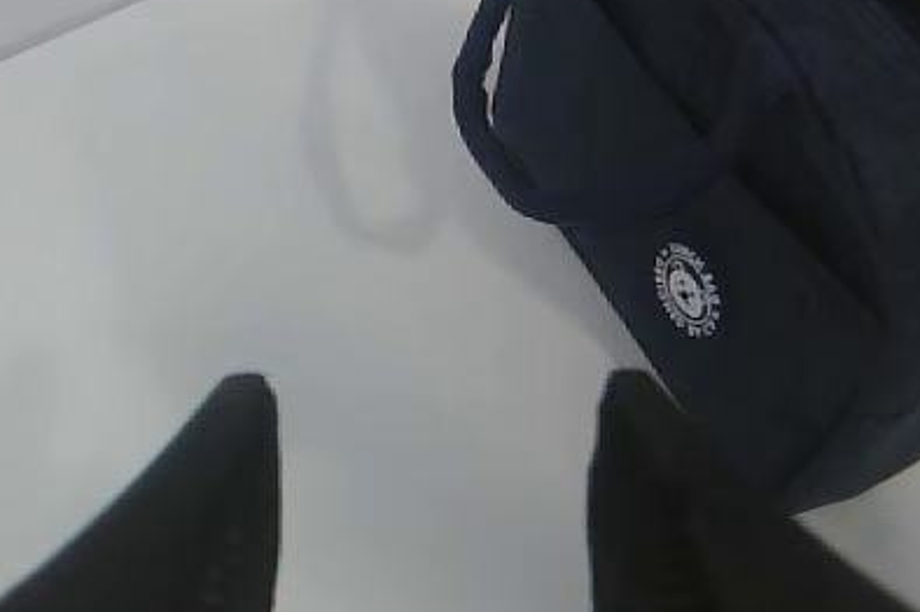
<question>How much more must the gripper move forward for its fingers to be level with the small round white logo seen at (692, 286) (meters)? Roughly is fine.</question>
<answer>0.24 meters</answer>
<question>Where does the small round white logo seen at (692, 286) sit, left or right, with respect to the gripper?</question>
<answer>right</answer>
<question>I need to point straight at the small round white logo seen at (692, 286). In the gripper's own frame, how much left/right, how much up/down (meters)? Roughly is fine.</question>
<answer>right by 0.09 meters, down by 0.10 meters</answer>
